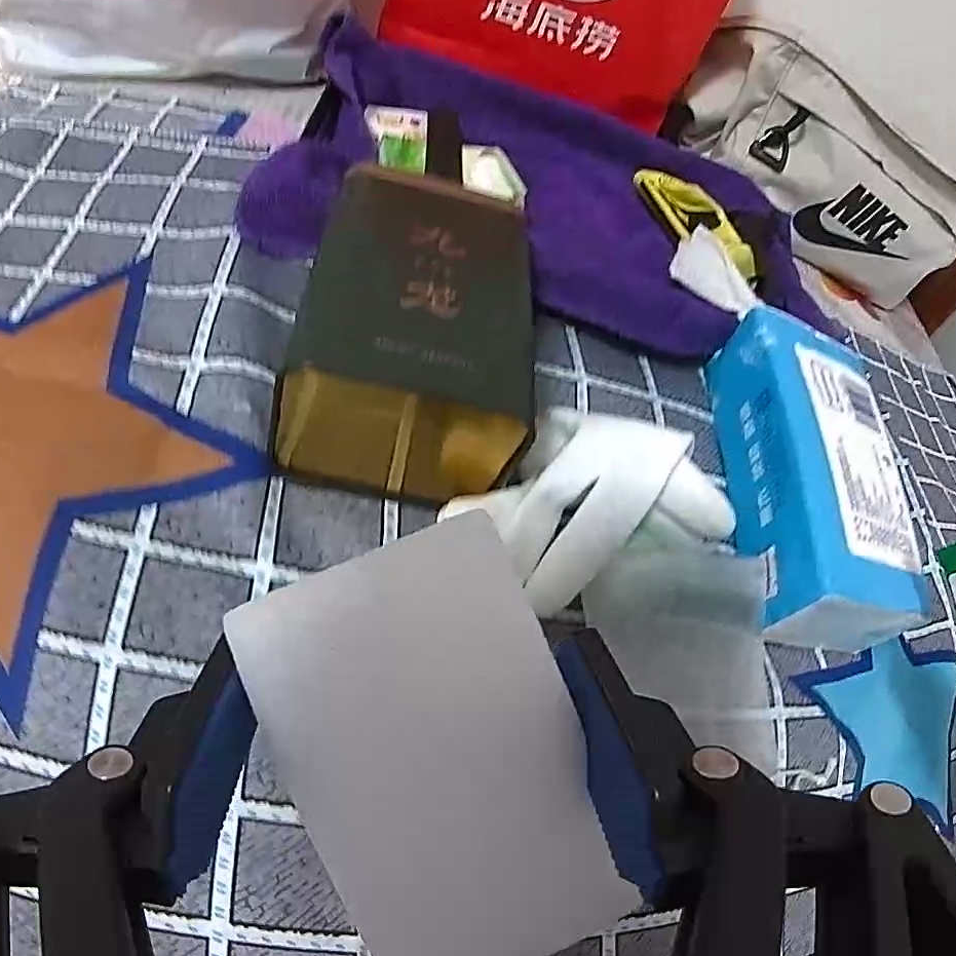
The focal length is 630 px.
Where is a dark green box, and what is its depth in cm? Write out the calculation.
Pixel: (422, 343)
Edges: (297, 312), (535, 359)
Size in pixels = sqrt((535 - 297)^2 + (359 - 312)^2) = 243 px
Actual size: about 7.7 cm
Depth = focal length * actual size / size in pixels = 630 * 7.7 / 243 = 20.0 cm
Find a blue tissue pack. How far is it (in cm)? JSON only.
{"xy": [812, 466], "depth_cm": 22.7}
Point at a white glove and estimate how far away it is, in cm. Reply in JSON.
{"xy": [607, 497], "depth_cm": 20.9}
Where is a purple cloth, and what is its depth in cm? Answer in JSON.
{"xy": [576, 209], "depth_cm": 36.3}
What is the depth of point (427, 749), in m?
0.095
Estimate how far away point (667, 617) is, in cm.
23.5
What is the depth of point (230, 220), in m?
0.279
